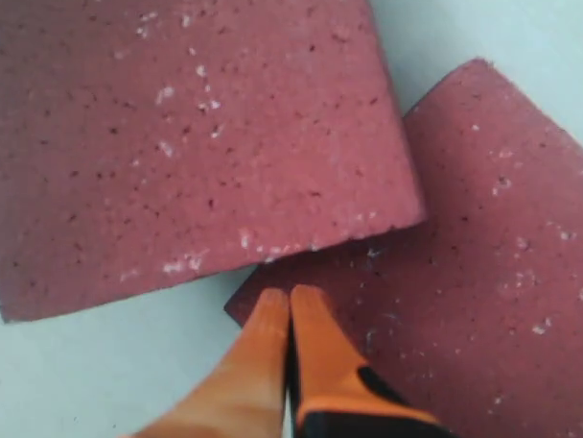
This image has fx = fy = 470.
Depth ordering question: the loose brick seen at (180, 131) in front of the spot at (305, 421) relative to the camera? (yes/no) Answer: No
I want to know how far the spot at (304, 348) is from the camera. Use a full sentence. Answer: Relative to the camera, the spot at (304, 348) sits at a depth of 88mm.
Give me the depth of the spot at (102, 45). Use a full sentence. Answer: From where the picture was taken, the spot at (102, 45) is about 112mm away.
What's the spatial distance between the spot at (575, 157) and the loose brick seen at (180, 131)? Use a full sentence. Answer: The straight-line distance between the spot at (575, 157) and the loose brick seen at (180, 131) is 117mm.
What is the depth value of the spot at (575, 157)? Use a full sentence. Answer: The picture puts the spot at (575, 157) at a depth of 144mm.
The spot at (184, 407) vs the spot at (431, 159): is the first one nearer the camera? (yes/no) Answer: Yes
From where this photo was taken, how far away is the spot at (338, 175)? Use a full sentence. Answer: The range from the camera to the spot at (338, 175) is 103mm.
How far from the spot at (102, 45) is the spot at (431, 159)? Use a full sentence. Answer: distance from the spot at (431, 159) to the spot at (102, 45) is roughly 101mm
